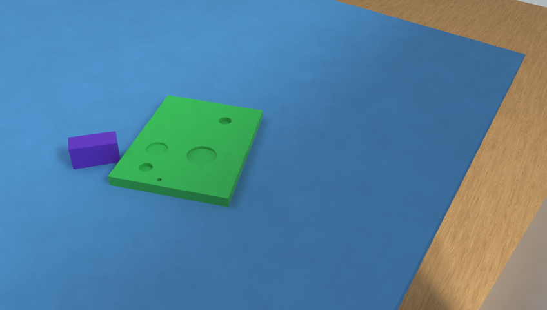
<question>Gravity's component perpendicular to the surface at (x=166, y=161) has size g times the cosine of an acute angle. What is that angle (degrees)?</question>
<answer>0</answer>
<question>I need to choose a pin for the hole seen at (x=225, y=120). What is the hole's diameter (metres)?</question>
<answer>0.019</answer>
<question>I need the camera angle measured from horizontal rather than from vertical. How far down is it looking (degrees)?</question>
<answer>38</answer>
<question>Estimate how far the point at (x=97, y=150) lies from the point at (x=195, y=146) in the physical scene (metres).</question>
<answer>0.126</answer>
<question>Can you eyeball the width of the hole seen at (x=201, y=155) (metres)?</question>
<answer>0.040</answer>
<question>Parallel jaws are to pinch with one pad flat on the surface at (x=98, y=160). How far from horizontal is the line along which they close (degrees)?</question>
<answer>0</answer>
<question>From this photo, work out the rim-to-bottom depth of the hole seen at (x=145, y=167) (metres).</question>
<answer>0.006</answer>
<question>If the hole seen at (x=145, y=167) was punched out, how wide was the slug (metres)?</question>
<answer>0.018</answer>
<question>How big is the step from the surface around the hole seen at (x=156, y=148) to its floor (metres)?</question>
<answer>0.004</answer>
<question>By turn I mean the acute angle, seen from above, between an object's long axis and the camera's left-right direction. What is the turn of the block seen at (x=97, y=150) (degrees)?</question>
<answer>20</answer>
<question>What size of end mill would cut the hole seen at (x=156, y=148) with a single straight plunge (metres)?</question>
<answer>0.029</answer>
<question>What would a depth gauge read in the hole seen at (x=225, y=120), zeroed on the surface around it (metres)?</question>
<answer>0.008</answer>
